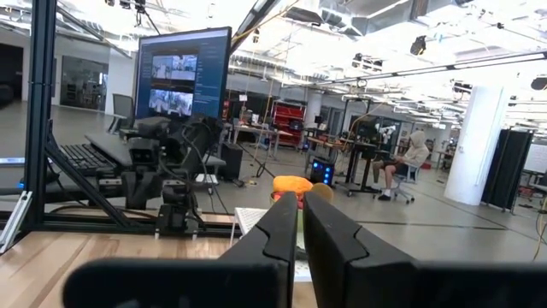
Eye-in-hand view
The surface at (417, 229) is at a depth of 365 centimetres.
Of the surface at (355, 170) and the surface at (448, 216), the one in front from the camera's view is the surface at (448, 216).
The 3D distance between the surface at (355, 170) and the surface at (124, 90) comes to 450 centimetres.
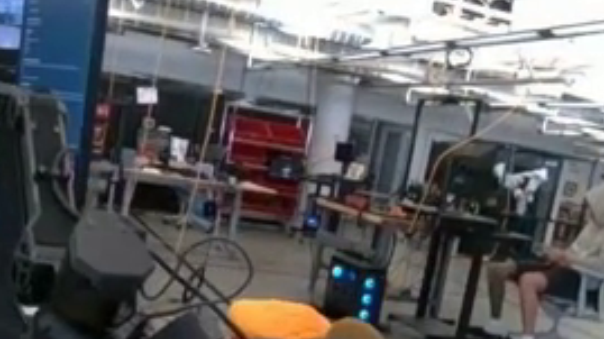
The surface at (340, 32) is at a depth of 553 centimetres.
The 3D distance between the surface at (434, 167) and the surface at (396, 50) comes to 94 centimetres.
